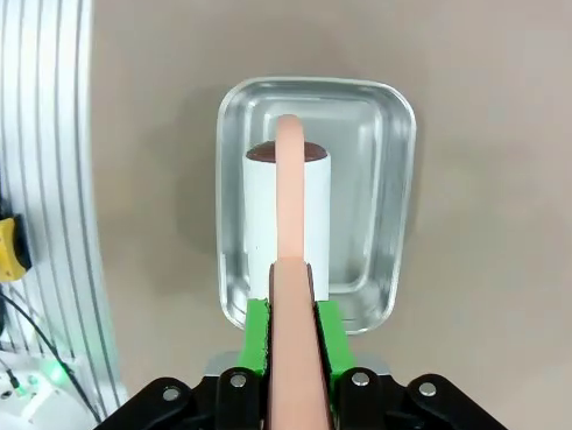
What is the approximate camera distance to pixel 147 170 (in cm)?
33.1

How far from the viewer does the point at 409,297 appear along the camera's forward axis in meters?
0.363

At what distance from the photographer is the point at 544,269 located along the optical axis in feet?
1.167

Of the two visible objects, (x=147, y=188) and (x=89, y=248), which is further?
(x=89, y=248)

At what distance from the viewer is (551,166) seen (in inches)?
12.86

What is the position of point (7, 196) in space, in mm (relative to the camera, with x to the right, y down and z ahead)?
(-379, -27, 489)

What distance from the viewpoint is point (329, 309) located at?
0.145 metres

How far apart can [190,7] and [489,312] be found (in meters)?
0.379

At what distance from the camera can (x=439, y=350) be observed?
38.0cm

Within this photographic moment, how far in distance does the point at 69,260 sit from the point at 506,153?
1.730ft

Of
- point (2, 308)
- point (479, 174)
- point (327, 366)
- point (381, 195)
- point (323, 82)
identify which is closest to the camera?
point (327, 366)

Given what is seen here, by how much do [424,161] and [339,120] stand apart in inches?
3.69

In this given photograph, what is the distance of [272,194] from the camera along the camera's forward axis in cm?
19.3

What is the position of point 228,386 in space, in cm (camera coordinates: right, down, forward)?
(-1.5, 4.5, 10.5)

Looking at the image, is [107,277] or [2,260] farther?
[2,260]

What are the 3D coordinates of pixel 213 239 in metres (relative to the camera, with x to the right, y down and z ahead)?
(-0.060, 0.020, 0.347)

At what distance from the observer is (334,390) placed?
11.3 centimetres

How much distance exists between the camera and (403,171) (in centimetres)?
27.4

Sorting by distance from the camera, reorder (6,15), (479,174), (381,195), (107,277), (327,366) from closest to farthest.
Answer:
1. (327,366)
2. (381,195)
3. (479,174)
4. (107,277)
5. (6,15)

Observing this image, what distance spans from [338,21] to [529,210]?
233 millimetres

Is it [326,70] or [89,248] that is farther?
[89,248]

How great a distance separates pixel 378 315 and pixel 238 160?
0.153 meters

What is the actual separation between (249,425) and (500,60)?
0.332 metres
